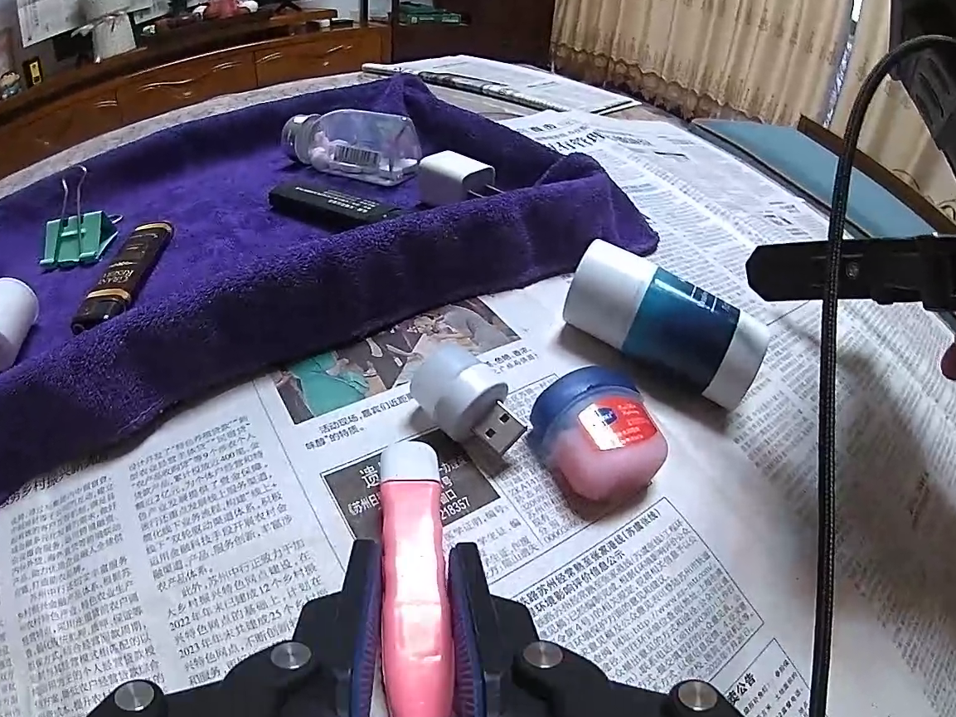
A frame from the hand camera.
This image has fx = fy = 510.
Query: Which vertical edge of the frame is not the closest one to the black bar, left or right?
Result: right
Query: Suppose a robot drags the green clip a little to the right. Relative to the image, is that away from the centre or toward the centre?
Result: toward the centre
Query: To stretch a string straight from the camera to one object, which needs the longer string, the pink tube near (413,600) or the black bar?
Result: the black bar
Query: If the camera's near clipping plane were pushed steadily outward, which of the pink jar or the black bar would get clipped first?
Result: the pink jar
Query: Is the dark tube near (123,276)'s pixel column index in the image lower than the USB light's?
Result: yes
Query: Would shoving the green clip leftward bring it closer to the middle of the picture?
Result: no
